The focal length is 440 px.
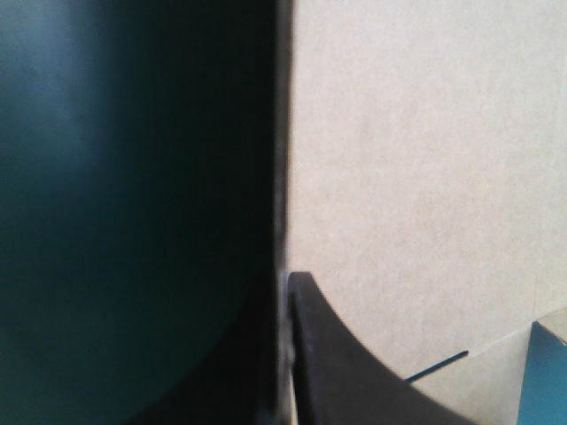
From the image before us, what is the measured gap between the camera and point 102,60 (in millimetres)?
128

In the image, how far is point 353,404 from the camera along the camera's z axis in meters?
0.06

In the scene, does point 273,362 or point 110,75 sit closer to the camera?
point 273,362

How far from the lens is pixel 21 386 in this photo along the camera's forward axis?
0.448 ft

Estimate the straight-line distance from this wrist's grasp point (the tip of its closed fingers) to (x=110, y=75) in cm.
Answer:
8.4

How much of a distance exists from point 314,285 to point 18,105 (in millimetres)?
94

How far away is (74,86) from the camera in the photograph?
0.13 m

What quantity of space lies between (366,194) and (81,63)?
0.12m

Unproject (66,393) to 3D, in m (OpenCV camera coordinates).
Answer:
(-0.069, 0.066, 0.143)

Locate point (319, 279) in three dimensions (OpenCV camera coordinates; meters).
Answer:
(0.016, 0.037, 0.182)

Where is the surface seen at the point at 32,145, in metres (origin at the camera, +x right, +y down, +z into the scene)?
(-0.070, -0.013, 0.124)

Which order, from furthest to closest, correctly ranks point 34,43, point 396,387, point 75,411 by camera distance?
point 75,411
point 34,43
point 396,387

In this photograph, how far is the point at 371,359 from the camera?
76 mm

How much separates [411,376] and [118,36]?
20.3 cm

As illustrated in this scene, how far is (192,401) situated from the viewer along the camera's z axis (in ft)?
0.21

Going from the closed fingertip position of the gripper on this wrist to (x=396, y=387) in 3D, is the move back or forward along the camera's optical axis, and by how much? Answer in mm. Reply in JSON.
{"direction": "back", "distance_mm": 53}

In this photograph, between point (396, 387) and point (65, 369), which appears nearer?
point (396, 387)

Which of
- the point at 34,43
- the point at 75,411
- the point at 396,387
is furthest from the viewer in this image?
the point at 75,411

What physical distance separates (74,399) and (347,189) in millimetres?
122

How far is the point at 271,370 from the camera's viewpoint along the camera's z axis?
0.07 metres

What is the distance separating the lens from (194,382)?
70 millimetres

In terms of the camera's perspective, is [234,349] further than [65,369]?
No

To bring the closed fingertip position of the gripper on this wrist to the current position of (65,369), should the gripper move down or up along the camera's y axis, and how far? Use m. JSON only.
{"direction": "down", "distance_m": 0.026}

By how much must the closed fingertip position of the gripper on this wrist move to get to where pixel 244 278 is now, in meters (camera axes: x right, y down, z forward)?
(-0.015, 0.001, 0.045)

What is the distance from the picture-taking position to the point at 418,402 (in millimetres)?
62

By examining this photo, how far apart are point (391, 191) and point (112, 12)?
127 millimetres
